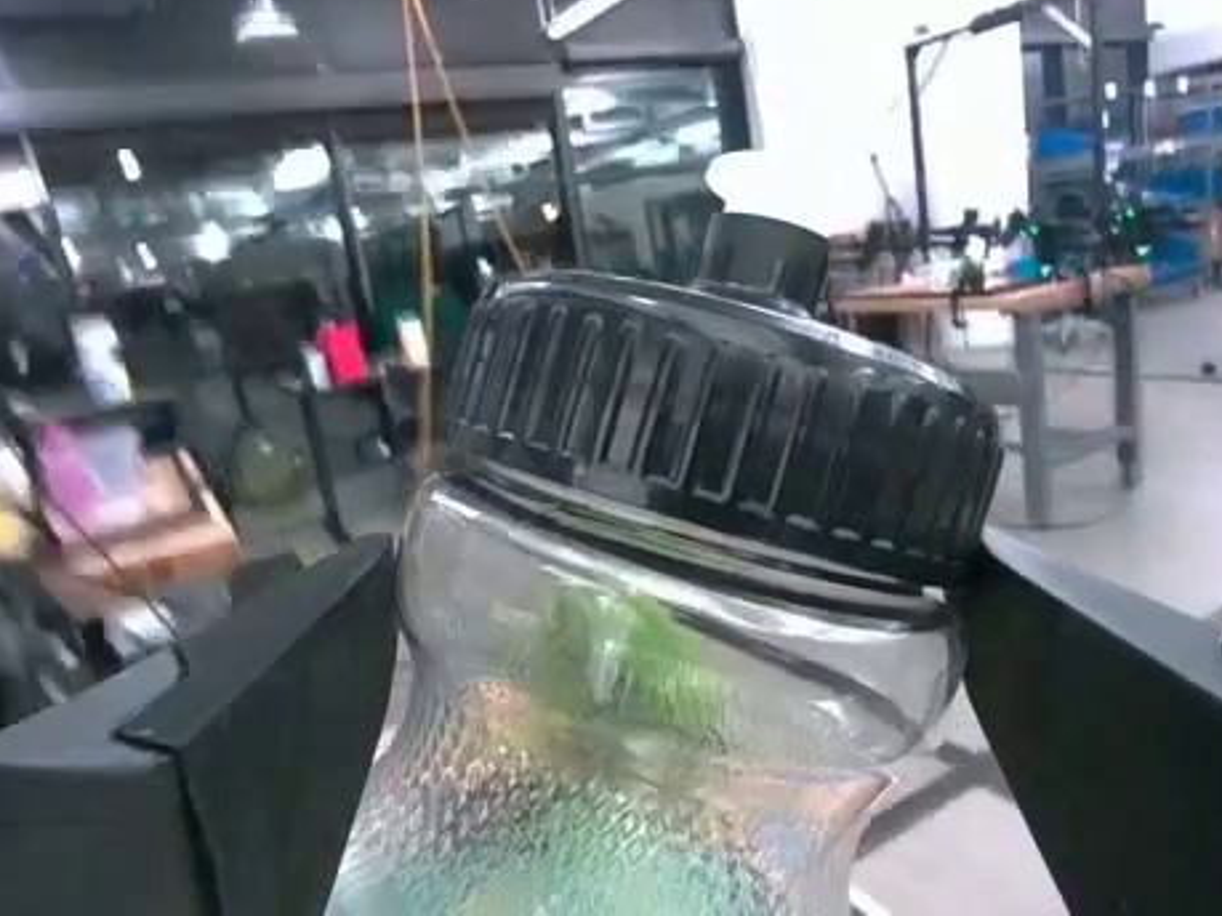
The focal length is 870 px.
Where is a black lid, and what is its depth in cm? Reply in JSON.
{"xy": [672, 398], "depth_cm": 7.8}
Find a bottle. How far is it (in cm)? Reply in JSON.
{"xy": [696, 528], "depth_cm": 7.8}
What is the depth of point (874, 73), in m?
4.348
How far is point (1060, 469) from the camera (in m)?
3.533
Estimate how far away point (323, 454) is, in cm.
406.5
